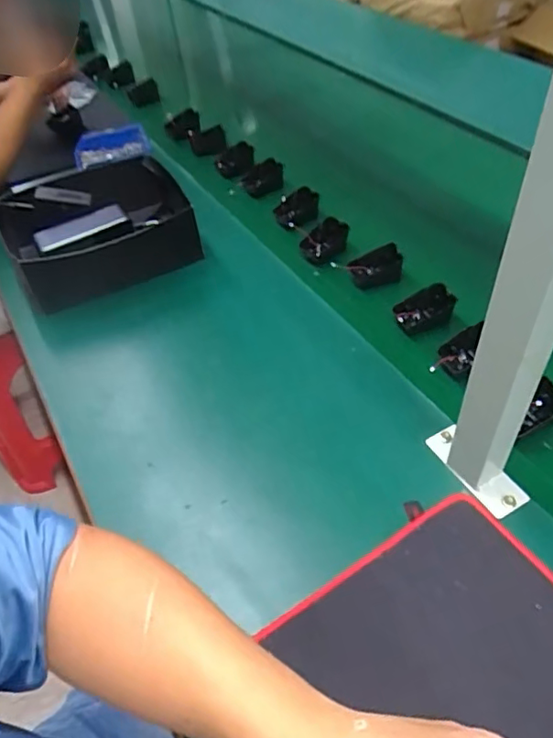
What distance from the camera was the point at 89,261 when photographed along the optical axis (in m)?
0.67

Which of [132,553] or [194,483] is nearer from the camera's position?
[132,553]

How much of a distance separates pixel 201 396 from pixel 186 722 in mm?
343

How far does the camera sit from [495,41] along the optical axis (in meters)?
1.70

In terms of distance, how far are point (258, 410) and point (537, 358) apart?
298 mm

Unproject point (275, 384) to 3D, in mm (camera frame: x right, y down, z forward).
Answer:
(-1, 17, 637)

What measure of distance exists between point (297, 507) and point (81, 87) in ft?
2.74

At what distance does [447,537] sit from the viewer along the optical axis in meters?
0.48

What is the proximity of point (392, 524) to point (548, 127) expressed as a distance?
1.113 feet

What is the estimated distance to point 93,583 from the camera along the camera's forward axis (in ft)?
1.18

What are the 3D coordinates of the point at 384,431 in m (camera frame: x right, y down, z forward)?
(0.110, 0.064, 0.568)

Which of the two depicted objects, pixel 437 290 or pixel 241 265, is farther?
pixel 241 265

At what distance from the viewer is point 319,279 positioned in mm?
741

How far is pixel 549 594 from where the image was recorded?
447 millimetres

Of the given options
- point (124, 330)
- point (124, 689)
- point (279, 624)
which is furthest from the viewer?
point (124, 330)

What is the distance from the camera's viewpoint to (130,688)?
0.34 metres

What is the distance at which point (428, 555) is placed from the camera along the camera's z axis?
0.47 m

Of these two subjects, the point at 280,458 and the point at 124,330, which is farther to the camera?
the point at 124,330

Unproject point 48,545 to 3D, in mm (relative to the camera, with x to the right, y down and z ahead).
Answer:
(-147, 114, 367)

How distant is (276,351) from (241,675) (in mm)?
397

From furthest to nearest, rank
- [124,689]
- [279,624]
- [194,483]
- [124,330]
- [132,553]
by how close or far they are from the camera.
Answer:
[124,330], [194,483], [279,624], [132,553], [124,689]

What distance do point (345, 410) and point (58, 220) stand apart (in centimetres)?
44.0

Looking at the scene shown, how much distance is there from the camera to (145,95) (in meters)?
1.04
